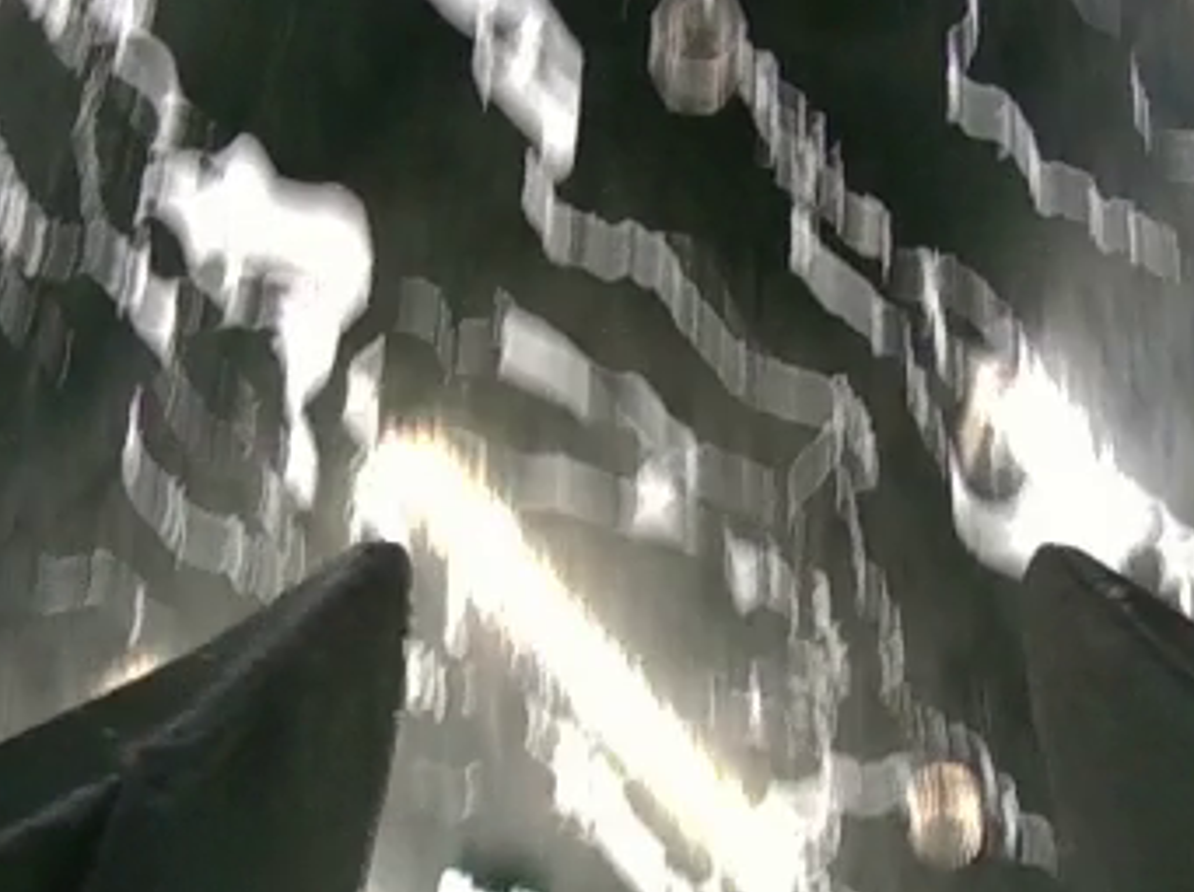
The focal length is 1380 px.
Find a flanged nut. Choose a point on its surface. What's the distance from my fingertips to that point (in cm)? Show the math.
Where the fingertips would meet: pixel (711, 582), depth: about 14.9 cm
Flanged nut: pixel (695, 22), depth: about 20.9 cm
Ahead = object depth - fingertip depth = 20.9 - 14.9 = 6.0 cm
Right of the fingertips: about -0.3 cm
Down from the fingertips: about -7.8 cm
Total distance = sqrt(ahead^2 + right^2 + down^2) = sqrt(6.0^2 + (-0.3)^2 + (-7.8)^2) = 9.8 cm
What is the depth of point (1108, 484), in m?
0.228
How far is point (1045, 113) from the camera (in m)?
0.210
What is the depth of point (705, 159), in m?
0.216
